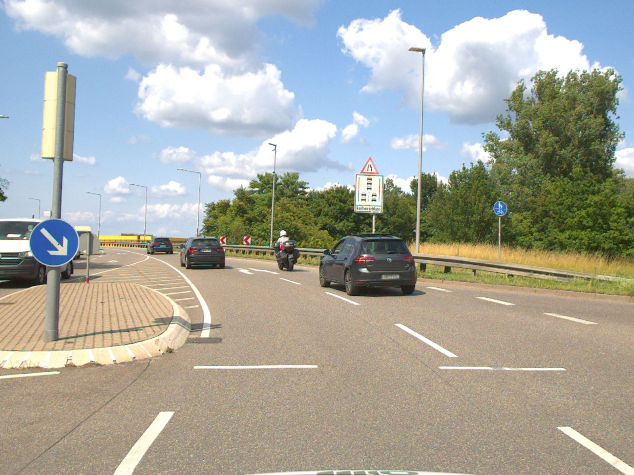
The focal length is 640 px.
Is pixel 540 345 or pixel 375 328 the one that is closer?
pixel 540 345

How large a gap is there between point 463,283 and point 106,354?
506 inches

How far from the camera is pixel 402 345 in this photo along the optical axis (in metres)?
9.09

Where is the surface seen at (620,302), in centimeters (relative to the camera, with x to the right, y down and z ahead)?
(690, 140, 1436)

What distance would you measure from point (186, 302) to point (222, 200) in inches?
2241

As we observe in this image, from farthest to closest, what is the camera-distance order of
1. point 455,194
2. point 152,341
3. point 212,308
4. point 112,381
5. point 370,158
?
point 455,194
point 370,158
point 212,308
point 152,341
point 112,381

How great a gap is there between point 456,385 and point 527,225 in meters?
70.0

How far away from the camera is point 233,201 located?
229 ft

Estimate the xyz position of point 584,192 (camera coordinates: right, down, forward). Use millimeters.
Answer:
(26739, -4259, 63253)

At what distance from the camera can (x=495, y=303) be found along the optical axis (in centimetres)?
1414

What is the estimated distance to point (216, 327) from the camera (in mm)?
10738

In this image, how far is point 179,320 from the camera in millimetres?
10361

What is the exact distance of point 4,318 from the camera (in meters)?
10.7

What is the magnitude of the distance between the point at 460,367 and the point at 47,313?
743cm

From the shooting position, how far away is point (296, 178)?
74.0 m

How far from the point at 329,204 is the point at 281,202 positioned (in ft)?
39.7

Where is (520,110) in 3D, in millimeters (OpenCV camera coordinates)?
(25262, -15075, 78668)

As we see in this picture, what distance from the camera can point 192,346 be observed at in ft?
28.9

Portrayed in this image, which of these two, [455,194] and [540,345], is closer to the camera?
[540,345]

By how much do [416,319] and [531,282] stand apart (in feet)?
22.3

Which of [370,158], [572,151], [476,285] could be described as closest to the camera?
[476,285]

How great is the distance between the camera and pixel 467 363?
306 inches

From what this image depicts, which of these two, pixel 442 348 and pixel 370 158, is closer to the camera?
pixel 442 348
